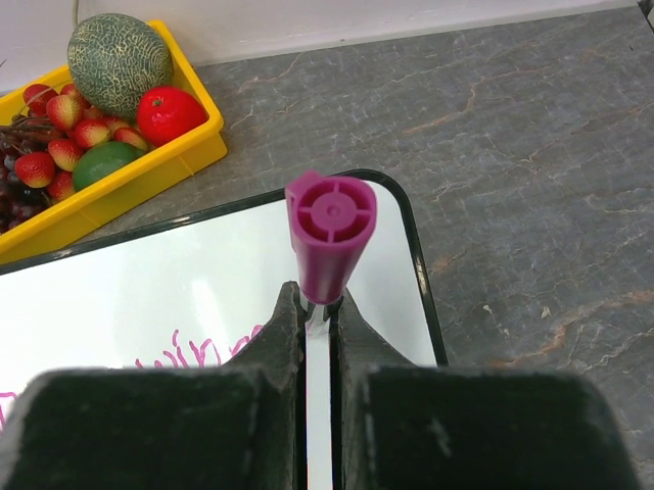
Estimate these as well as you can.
Q1. In a left-right mirrored copy of this photo, which side shows the melon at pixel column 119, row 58, left or right?
A1. right

Q2. Seen through the front of a slide of this image, which side holds the melon, left or right?
A2. left

